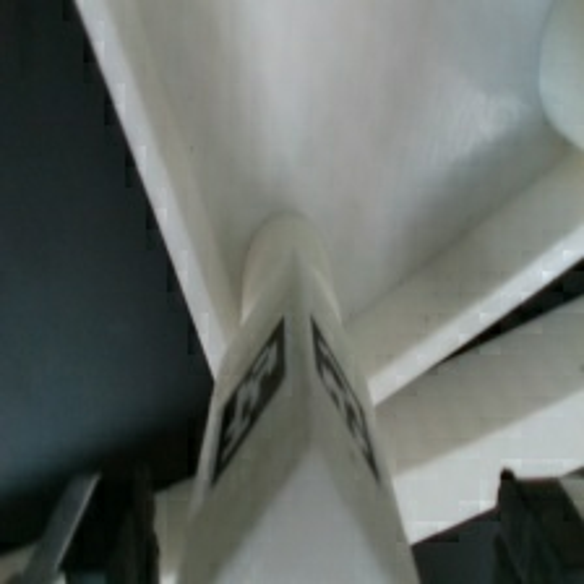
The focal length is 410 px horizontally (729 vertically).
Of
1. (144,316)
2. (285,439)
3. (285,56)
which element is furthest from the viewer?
(144,316)

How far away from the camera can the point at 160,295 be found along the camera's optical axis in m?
0.157

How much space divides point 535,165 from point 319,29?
3.36 inches

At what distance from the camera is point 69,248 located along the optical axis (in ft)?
0.489

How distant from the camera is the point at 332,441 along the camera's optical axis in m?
0.066

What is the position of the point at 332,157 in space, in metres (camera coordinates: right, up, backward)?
(0.013, 0.026, -0.146)

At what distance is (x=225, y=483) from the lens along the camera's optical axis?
2.98 inches

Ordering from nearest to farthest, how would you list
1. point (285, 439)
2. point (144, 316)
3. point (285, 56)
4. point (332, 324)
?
point (285, 439), point (332, 324), point (285, 56), point (144, 316)

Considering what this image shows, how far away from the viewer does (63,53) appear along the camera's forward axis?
0.133 meters

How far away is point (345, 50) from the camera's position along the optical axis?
0.452 feet

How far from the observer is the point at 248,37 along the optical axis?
5.26 inches

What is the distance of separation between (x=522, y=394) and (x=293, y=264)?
4.08 inches

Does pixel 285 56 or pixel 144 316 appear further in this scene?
pixel 144 316

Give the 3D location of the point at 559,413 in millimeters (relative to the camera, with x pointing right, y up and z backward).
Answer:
(96, -26, -150)

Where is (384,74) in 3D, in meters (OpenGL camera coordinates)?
(0.030, 0.041, -0.141)

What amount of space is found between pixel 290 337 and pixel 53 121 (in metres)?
0.101

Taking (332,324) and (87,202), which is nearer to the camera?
(332,324)

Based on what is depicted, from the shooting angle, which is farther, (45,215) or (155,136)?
(45,215)

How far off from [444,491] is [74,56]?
0.503ft

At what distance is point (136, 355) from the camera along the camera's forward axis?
0.162 m

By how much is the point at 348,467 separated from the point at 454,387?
0.111m

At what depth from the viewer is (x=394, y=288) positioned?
6.35 inches
